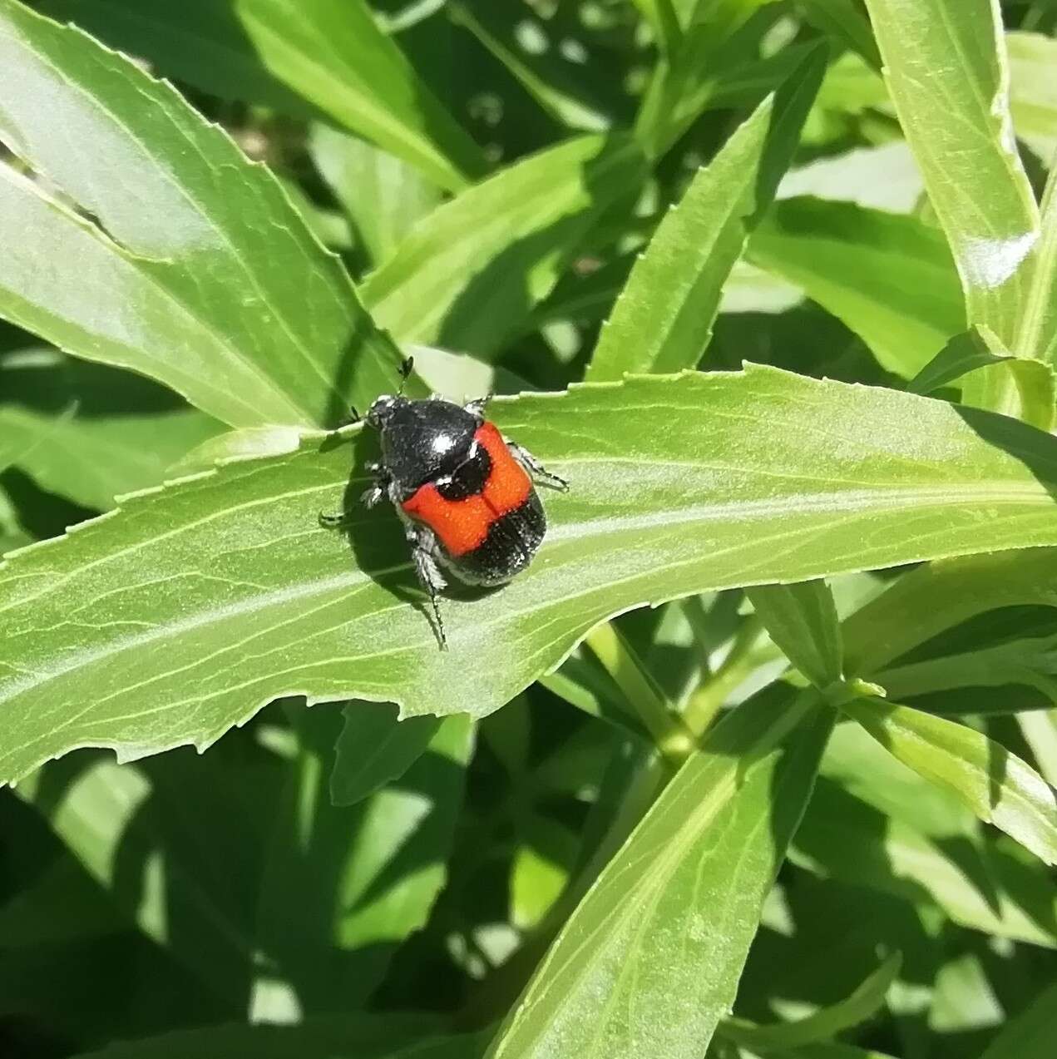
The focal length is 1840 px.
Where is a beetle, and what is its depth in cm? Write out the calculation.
Position in the image: (456, 492)
Edge pixels: (401, 367), (508, 581)
Apparent size = sqrt((508 - 401)**2 + (581 - 367)**2) = 239 px
True size ~ 1.3 cm
Distance = focal length * true size / apparent size = 1840 * 1.3 / 239 = 10.0 cm
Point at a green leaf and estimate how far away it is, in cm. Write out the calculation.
Position in the image: (704, 240)
Edge pixels: (619, 377), (819, 53)
Apparent size = sqrt((819 - 619)**2 + (377 - 53)**2) = 381 px
True size ~ 2.1 cm
Distance = focal length * true size / apparent size = 1840 * 2.1 / 381 = 10.1 cm
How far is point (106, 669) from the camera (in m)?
0.09
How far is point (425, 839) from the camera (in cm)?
12.0
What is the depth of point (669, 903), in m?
0.09
